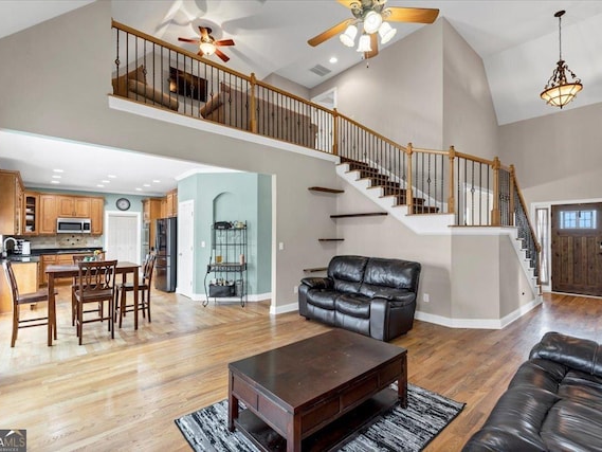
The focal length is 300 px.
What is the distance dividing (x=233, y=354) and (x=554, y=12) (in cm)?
782

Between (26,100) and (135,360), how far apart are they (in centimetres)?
288

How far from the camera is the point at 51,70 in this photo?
10.1 feet

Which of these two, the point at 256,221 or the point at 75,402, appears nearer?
the point at 75,402

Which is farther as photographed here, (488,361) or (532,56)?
(532,56)

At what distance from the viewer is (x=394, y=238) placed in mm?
5204

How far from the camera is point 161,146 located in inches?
149

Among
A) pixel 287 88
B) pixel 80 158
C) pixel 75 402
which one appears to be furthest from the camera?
pixel 287 88

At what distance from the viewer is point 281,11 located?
5.45 meters

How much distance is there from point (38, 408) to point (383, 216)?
4.92 metres

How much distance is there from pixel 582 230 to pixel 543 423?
7492 millimetres

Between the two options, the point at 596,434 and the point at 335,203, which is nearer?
the point at 596,434

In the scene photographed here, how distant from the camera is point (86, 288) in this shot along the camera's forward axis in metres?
3.93

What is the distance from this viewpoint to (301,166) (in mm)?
5563

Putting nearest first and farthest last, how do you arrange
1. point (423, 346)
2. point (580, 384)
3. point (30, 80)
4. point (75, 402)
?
point (580, 384) < point (75, 402) < point (30, 80) < point (423, 346)

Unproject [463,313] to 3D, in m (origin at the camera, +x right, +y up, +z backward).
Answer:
(2.42, -1.30, -4.50)

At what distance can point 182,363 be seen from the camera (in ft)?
10.6

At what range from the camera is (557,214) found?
23.5 ft

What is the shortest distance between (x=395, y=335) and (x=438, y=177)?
353 centimetres

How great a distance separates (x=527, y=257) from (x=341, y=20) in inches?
221

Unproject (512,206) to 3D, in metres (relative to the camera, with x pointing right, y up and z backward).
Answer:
(3.38, 0.30, -4.86)

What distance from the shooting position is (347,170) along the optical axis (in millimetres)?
6008

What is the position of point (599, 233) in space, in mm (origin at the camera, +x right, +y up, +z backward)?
(6454, -161, -6595)
